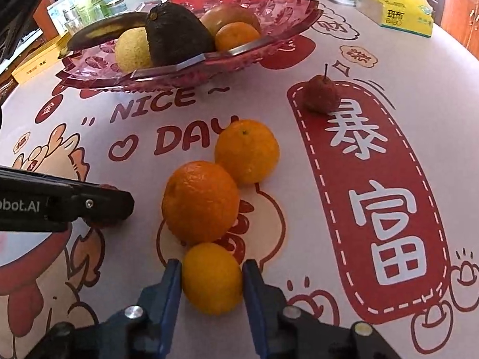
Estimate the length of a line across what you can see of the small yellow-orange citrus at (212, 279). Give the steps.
True size: about 3.6 cm
Edge pixels: (212, 242), (212, 315)
Size in the image = 315 - 242 = 73 px
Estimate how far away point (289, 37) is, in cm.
13.0
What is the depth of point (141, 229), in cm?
16.0
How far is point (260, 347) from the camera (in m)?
0.072
